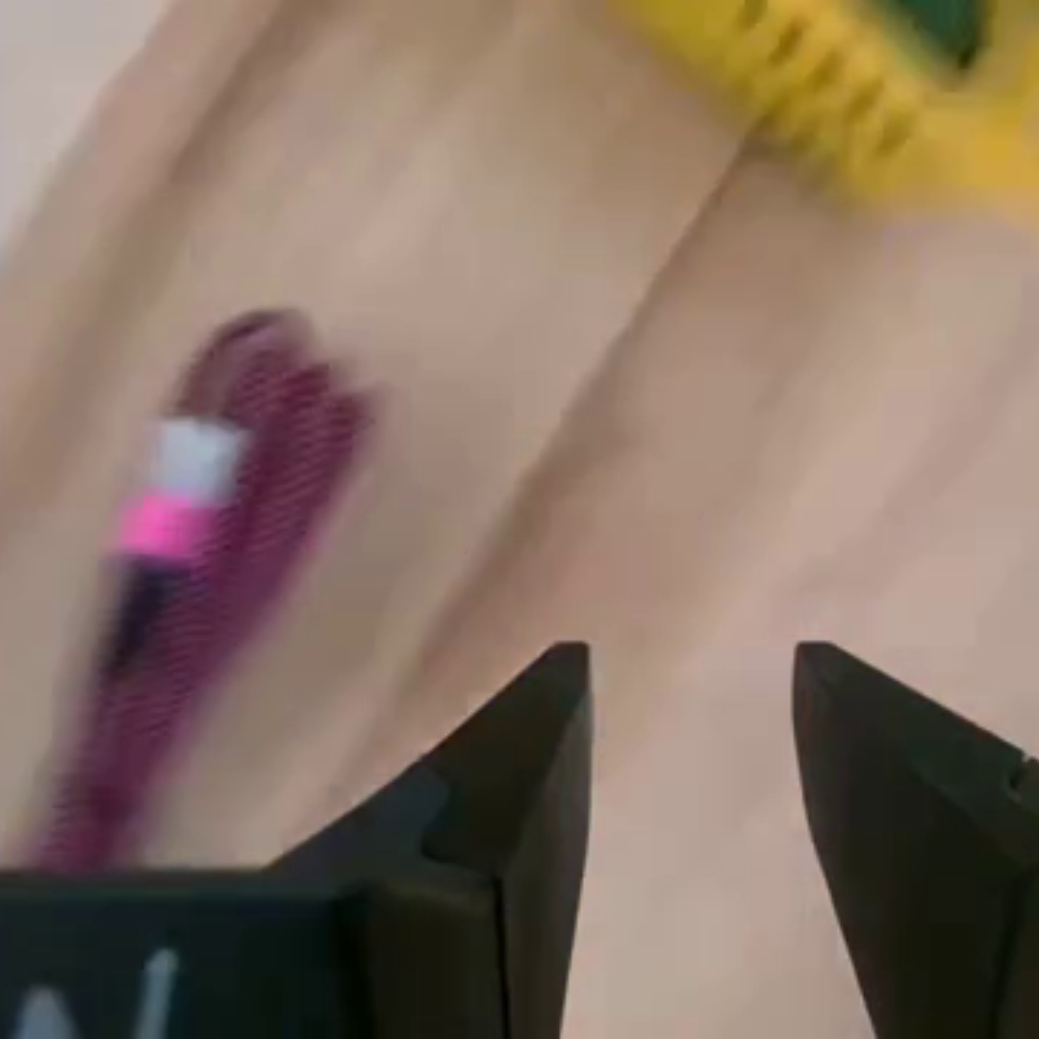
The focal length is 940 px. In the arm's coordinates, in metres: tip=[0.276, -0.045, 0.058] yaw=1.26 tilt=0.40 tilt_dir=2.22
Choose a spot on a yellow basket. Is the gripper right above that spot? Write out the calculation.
Yellow basket: pixel (1026, 131)
Going straight down, the gripper lands at: (585, 624)
Error right in the picture ≈ 0.054 m
Error up in the picture ≈ 0.076 m
Picture right, in the arm's axes = (cos(yaw), sin(yaw)) = (cos(1.26), sin(1.26)) = (0.306, 0.952)
Picture up, in the arm's axes = (-sin(yaw), cos(yaw)) = (-0.952, 0.306)
Move = error right × picture right + error up × picture up = 0.054 × (0.306, 0.952) + 0.076 × (-0.952, 0.306) = (-0.056, 0.075) m
Target = tip + move = (0.276, -0.045) + (-0.056, 0.075) = (0.220, 0.030) m
Length of the move = √((-0.056)² + 0.075²) = 0.094 m
Lined up (within 0.02 m)? 0.094 ≥ 0.02, so no
